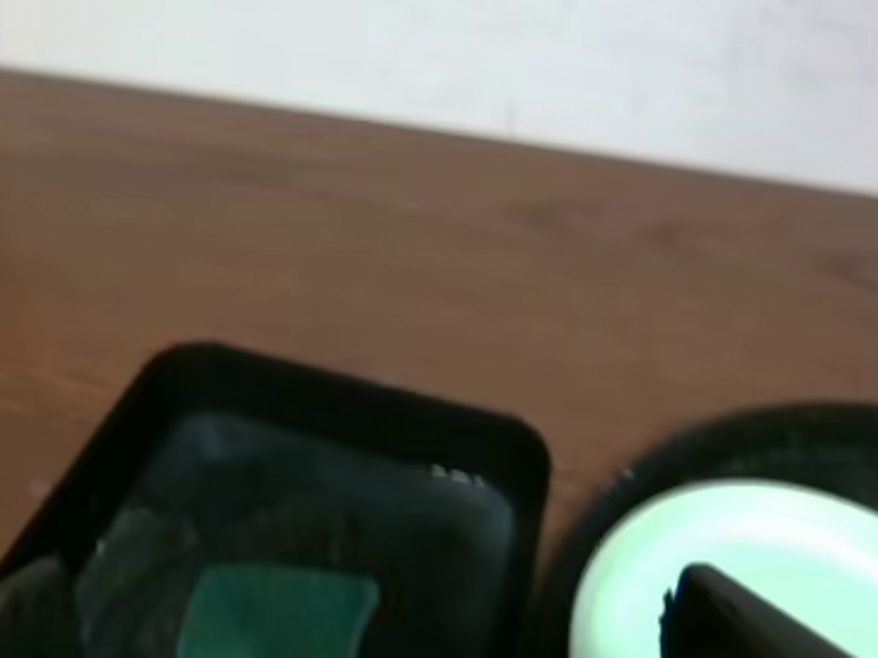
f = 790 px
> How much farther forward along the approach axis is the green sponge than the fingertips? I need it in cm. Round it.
13 cm
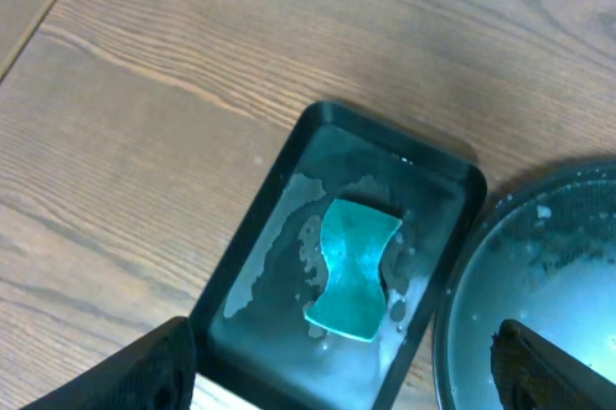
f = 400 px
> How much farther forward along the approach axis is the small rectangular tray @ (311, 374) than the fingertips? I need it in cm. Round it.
19 cm
